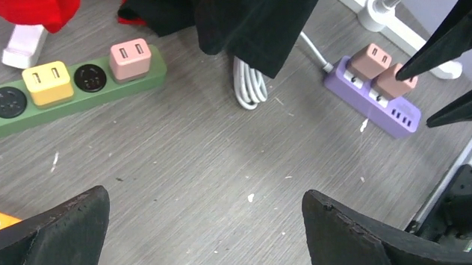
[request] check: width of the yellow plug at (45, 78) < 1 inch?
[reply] No
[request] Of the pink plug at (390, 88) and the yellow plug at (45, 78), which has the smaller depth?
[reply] The yellow plug
